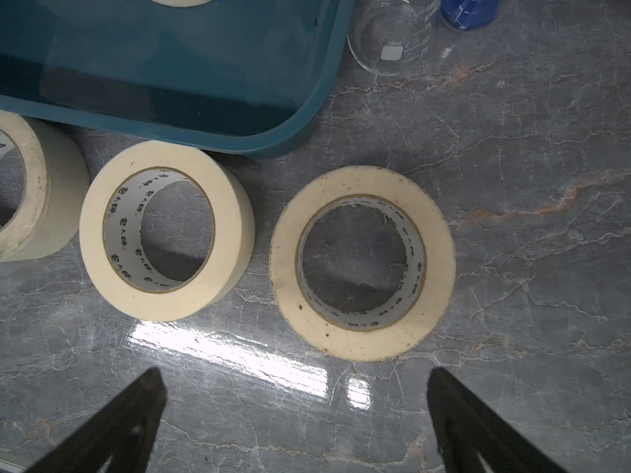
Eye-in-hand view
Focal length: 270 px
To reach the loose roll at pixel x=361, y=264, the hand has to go right.
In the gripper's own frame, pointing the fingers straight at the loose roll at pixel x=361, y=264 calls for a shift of 5.1 centimeters right and 2.4 centimeters down.
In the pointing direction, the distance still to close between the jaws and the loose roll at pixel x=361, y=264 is 11.1 centimeters.
